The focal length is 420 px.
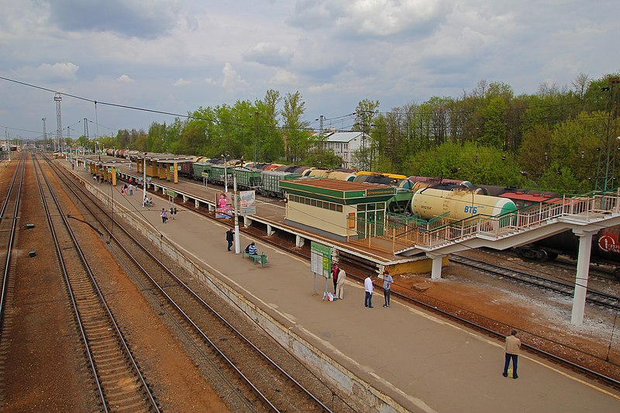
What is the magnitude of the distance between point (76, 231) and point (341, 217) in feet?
70.3

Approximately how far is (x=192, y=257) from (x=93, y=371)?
10.3 meters

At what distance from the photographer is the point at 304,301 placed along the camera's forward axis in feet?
51.9

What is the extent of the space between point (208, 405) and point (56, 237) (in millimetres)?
24393

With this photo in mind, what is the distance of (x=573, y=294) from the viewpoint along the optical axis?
17391 mm

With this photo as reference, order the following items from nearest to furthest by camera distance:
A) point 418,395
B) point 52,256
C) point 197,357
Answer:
point 418,395 < point 197,357 < point 52,256

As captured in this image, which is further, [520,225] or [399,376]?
[520,225]

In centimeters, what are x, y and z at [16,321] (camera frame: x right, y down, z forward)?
(-1090, 429, 1575)

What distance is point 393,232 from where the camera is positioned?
20.6 m

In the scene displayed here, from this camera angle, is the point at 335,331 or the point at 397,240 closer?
the point at 335,331

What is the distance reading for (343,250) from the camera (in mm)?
20344

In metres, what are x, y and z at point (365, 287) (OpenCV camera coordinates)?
(2.02, 2.93, 15.41)

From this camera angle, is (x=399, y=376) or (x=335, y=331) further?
(x=335, y=331)

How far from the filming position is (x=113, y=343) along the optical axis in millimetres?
13969

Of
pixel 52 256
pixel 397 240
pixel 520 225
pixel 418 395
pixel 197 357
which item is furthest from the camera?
pixel 52 256

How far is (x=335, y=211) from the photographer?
72.3 feet

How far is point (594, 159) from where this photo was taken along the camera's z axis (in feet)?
116

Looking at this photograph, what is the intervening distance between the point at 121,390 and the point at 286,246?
14.5m

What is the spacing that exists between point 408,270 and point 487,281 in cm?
360

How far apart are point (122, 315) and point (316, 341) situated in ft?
27.1

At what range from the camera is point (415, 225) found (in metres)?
19.8

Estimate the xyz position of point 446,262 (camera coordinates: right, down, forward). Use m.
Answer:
(6.76, 2.77, 21.06)

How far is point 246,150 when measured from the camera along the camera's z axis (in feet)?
245
